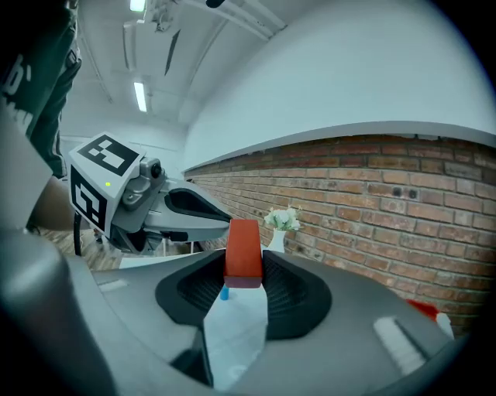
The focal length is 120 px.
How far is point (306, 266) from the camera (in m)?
0.06
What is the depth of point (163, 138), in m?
3.08
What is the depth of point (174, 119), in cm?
302.1
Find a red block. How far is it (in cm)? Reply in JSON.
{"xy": [242, 243], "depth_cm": 10.2}
